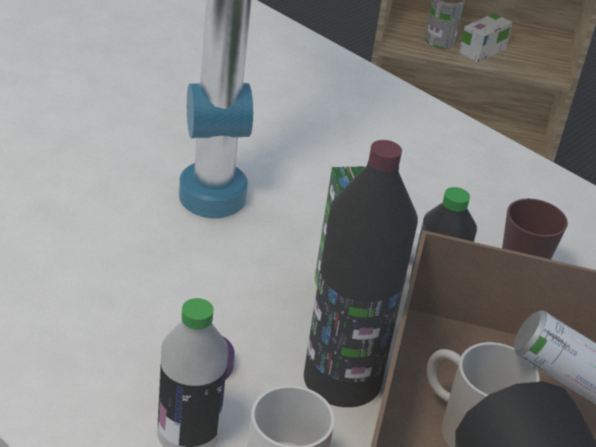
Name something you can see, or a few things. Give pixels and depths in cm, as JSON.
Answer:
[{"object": "cup", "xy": [536, 223], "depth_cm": 142.2}]

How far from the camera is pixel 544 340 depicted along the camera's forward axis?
1139 mm

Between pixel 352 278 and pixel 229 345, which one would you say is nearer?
pixel 352 278

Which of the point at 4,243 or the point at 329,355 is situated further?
the point at 4,243

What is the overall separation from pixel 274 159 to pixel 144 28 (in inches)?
15.48

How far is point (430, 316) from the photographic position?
1.361 m

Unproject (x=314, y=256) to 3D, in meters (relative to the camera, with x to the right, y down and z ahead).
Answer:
(0.021, 0.041, 1.429)

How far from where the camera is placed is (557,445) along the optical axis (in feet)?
2.439

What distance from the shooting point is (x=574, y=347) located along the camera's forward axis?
3.755ft

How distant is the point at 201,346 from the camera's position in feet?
3.546

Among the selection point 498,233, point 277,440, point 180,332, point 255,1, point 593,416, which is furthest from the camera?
point 255,1

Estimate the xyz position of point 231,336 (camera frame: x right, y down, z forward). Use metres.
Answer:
(-0.076, 0.129, 1.302)

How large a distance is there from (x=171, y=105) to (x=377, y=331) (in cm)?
62.6

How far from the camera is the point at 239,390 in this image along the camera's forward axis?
123.8cm

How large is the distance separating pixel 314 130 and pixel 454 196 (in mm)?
385

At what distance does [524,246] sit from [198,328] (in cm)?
47.6

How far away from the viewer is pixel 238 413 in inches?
47.68

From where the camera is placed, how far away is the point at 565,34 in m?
3.062
